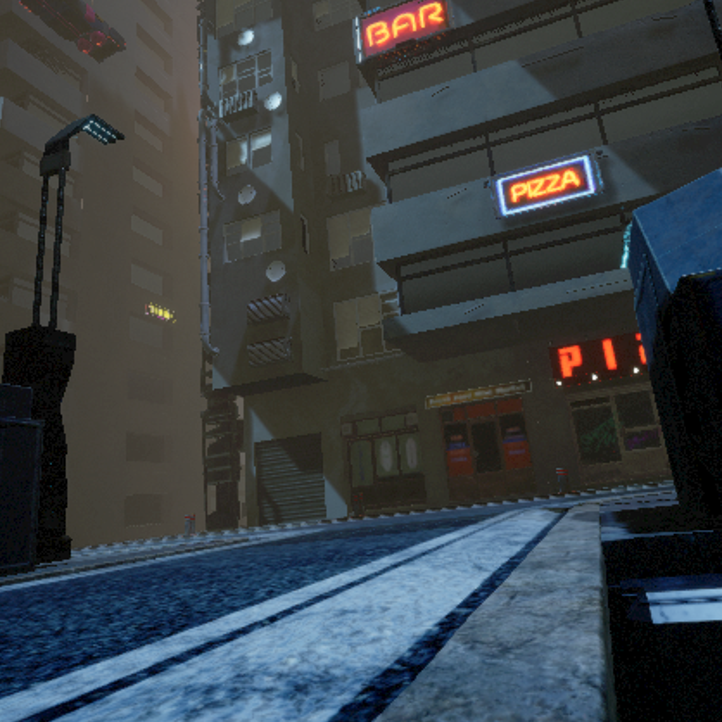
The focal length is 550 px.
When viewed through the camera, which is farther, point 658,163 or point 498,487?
point 498,487

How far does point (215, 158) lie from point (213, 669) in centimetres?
1883

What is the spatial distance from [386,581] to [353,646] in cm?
86

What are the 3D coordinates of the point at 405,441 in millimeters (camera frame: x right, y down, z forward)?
(1360, 2314, 16034)

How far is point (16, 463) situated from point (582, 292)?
1029 cm

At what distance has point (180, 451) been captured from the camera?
30676 millimetres

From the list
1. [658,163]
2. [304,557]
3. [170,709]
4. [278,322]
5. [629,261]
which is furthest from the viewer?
[278,322]

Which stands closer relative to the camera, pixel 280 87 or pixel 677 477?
pixel 677 477

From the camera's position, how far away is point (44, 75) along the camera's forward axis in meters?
26.9

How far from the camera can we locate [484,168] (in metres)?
13.5

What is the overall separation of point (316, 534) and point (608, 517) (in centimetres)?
413

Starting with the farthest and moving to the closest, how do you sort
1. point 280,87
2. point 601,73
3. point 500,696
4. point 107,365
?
point 107,365, point 280,87, point 601,73, point 500,696

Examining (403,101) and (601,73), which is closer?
(601,73)

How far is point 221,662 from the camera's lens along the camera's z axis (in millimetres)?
1187

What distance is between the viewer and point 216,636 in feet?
4.81

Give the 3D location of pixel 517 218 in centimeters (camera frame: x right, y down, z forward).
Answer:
(369, -333, 1248)

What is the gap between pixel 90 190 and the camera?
28.2 metres

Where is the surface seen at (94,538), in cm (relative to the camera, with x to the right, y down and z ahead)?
(-1116, 750, 2502)

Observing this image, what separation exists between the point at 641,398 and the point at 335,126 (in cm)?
1312

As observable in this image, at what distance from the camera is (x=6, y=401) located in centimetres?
647

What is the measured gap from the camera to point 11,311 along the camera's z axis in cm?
2340

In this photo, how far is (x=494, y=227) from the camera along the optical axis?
499 inches

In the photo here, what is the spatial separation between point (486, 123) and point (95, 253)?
21319mm
